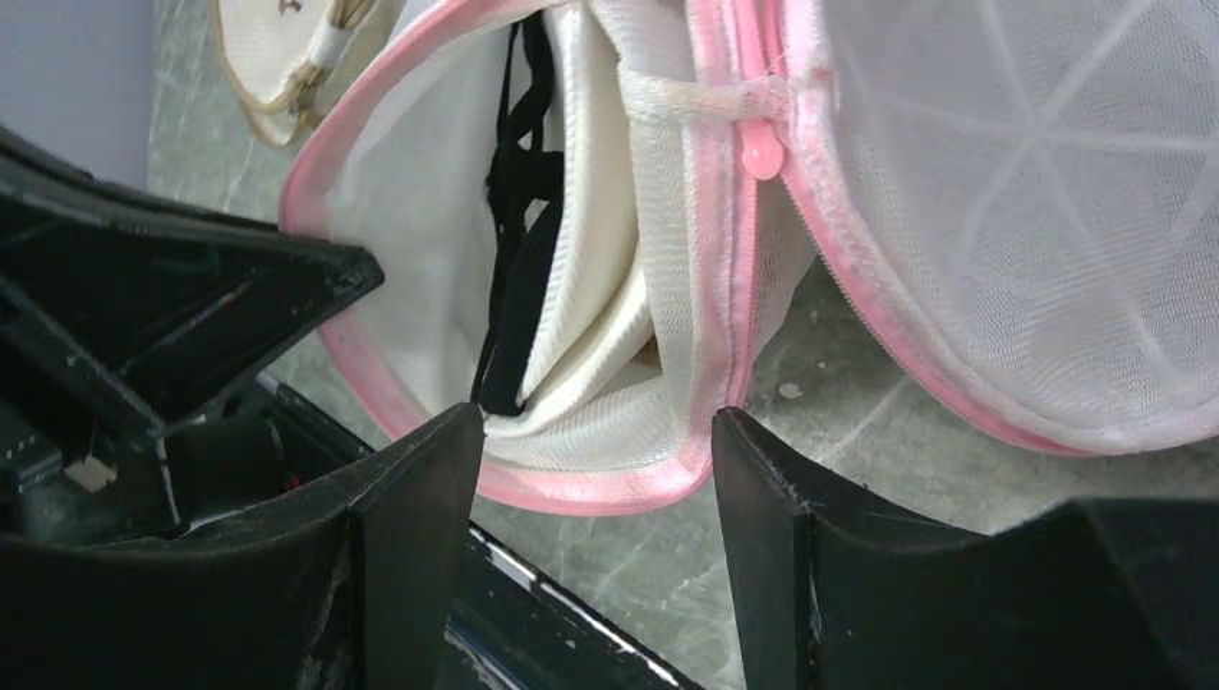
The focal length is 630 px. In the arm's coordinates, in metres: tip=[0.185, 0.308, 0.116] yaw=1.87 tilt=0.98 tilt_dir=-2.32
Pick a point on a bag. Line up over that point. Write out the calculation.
Bag: at (298, 46)
Where the gripper would land: (664, 404)
Gap right in the picture ≈ -0.244 m
Gap up in the picture ≈ 0.162 m
Picture right, in the arm's axes = (cos(yaw), sin(yaw)) = (cos(1.87), sin(1.87)) = (-0.295, 0.956)
Picture up, in the arm's axes = (-sin(yaw), cos(yaw)) = (-0.956, -0.295)
Move = gap right × picture right + gap up × picture up = -0.244 × (-0.295, 0.956) + 0.162 × (-0.956, -0.295) = (-0.083, -0.281) m
New position = tip + move = (0.185, 0.308) + (-0.083, -0.281) = (0.102, 0.027) m
Length of the move = √((-0.083)² + (-0.281)²) = 0.293 m
Lined up to begin with (within 0.02 m)? 0.293 ≥ 0.02, so no
